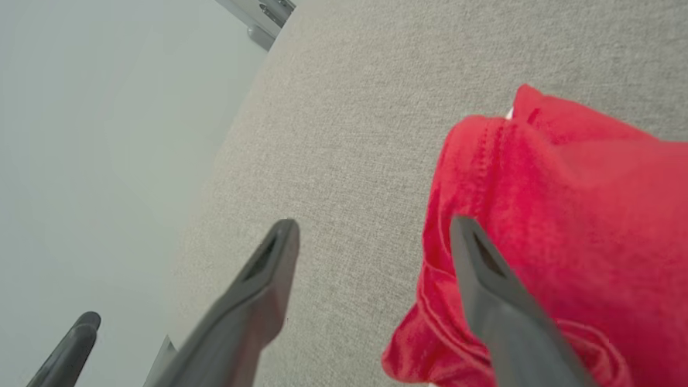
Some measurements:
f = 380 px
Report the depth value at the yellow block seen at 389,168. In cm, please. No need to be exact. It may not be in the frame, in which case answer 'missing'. missing
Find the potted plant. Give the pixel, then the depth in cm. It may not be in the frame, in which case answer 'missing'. missing
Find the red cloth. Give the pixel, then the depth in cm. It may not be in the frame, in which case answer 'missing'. 640,231, 9 centimeters
